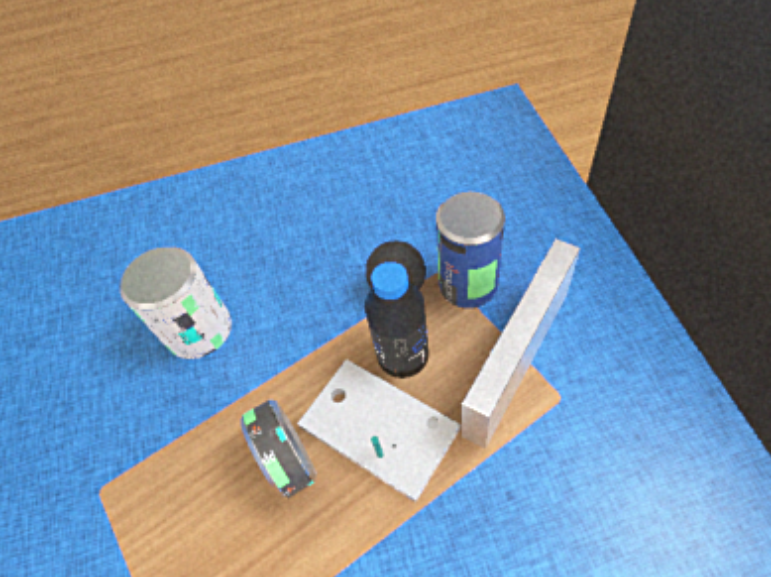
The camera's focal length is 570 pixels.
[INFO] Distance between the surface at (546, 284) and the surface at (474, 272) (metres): 0.07
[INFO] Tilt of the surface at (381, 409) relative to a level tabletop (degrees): 0
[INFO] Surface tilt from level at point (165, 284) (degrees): 1
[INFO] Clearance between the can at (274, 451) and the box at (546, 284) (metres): 0.14
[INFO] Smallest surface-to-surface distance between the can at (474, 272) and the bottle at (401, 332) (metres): 0.05
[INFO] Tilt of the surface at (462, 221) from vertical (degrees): 90
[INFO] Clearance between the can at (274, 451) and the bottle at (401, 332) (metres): 0.11
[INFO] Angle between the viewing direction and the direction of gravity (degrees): 34
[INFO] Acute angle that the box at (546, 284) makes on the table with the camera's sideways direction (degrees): 58
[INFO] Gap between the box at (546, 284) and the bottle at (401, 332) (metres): 0.07
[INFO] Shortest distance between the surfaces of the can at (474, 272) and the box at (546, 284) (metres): 0.04
